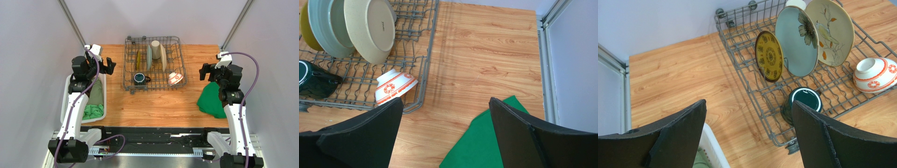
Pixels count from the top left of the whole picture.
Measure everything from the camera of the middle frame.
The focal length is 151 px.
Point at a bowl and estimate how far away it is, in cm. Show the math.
Pixel: (395, 86)
Edge pixels: (374, 95), (410, 74)
Apparent size = sqrt((410 - 374)^2 + (95 - 74)^2) = 42 px
Real size: about 9.3 cm
Distance from the camera = focal length * real size / apparent size = 151 * 9.3 / 42 = 33.4 cm
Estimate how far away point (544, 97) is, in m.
0.449
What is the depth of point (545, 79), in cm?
46.7
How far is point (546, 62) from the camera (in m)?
0.514
